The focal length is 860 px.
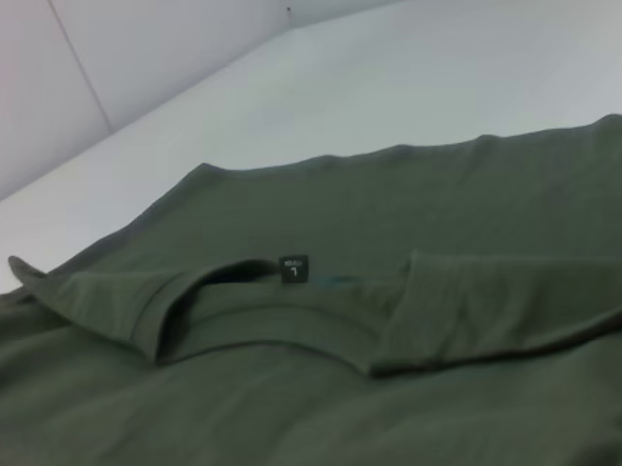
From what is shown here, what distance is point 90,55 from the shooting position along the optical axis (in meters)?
1.087

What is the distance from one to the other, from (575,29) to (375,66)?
0.751ft

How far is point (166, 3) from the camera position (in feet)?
3.858

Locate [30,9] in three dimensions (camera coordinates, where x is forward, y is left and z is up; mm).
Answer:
(1028, 324, 260)

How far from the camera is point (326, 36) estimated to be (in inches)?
46.60

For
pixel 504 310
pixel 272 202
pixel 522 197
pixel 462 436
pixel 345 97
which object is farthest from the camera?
pixel 345 97

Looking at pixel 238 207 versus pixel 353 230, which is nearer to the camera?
pixel 353 230

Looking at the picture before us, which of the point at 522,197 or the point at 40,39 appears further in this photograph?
the point at 40,39

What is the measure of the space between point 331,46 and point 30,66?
1.186ft

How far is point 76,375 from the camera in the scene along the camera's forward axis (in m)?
0.473

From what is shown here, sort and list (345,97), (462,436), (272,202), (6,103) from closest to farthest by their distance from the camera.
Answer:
(462,436) → (272,202) → (345,97) → (6,103)

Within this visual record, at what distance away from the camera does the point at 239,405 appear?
1.252 ft

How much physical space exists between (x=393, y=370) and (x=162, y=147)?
0.600 metres

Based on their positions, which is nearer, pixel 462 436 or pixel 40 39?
pixel 462 436

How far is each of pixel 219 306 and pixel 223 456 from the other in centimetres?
13.6

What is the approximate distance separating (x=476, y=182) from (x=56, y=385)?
0.265 meters

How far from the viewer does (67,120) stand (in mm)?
1061

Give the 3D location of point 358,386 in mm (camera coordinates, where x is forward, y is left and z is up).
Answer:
(367, -20, -65)

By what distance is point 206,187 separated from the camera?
2.349 feet

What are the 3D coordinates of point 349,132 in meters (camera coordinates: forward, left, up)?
(0.722, -0.032, 0.084)

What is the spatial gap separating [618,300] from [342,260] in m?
0.175

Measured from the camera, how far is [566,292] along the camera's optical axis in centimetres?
36.5

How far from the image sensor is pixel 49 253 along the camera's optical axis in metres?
0.711
